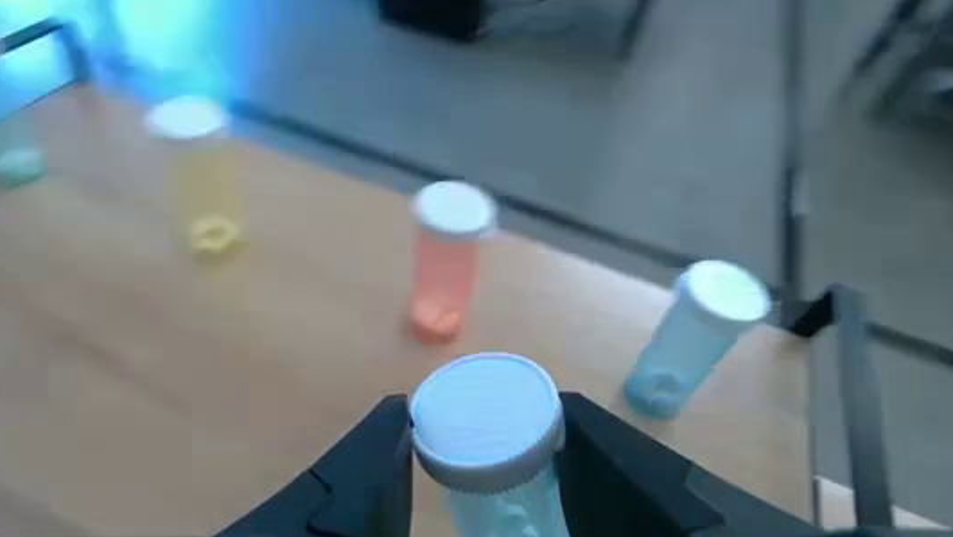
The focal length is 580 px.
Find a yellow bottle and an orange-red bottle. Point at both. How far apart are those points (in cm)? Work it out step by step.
Yellow bottle: pixel (189, 123), depth ~ 20.9 cm
Orange-red bottle: pixel (454, 209), depth ~ 19.6 cm
Gap in the image plane ~ 10.1 cm
Depth gap = 20.9 - 19.6 = 1.3 cm
Distance = sqrt(gap in the image plane**2 + depth gap**2) = sqrt(10.1**2 + 1.3**2) = 10.2 cm
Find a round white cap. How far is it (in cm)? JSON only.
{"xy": [487, 433], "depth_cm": 9.8}
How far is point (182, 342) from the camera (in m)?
0.222
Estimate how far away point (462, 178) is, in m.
1.977
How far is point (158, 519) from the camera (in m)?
0.180
